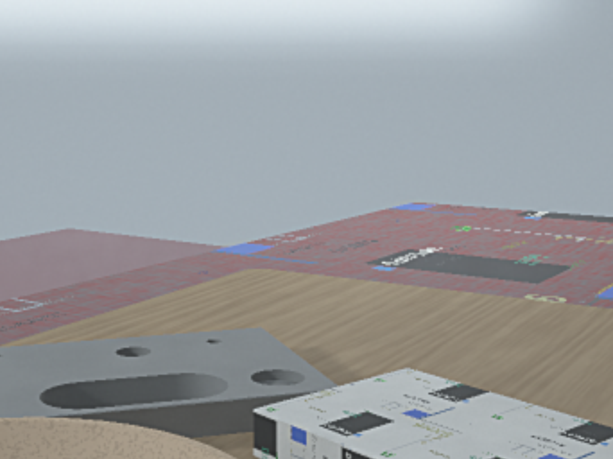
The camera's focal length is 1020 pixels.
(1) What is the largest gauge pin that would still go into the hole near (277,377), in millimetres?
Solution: approx. 28mm
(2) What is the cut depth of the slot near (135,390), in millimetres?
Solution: approx. 15mm
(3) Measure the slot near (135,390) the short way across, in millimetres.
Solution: approx. 43mm
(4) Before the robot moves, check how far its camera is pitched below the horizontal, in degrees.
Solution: approx. 9°
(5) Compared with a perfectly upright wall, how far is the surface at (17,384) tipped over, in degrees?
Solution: approx. 90°
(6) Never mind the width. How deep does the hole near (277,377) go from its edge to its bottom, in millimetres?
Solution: approx. 6mm
